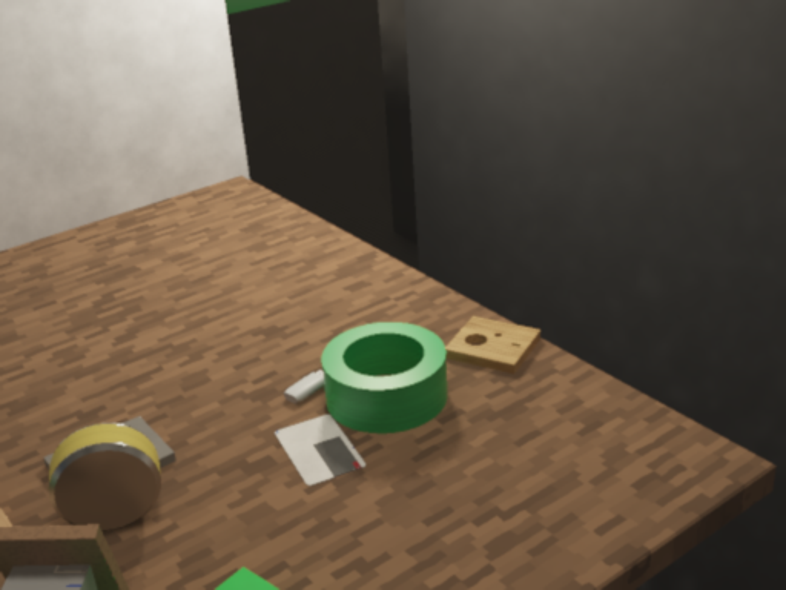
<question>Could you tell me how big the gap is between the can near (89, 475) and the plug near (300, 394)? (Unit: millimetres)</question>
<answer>160</answer>
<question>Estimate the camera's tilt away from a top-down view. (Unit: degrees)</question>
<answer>61</answer>
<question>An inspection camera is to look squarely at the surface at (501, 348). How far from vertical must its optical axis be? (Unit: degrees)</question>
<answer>0</answer>
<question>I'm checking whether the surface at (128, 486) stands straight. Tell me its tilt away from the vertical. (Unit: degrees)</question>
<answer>0</answer>
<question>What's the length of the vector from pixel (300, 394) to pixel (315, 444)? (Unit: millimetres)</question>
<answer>71</answer>
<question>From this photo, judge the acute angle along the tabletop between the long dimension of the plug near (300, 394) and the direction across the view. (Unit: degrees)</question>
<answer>50</answer>
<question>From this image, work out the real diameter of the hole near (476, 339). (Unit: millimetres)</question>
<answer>23</answer>
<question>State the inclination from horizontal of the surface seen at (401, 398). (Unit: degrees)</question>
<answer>90</answer>
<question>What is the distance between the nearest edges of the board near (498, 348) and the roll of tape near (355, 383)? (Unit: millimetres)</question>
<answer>27</answer>
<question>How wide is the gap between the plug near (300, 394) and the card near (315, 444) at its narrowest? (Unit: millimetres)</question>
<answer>29</answer>
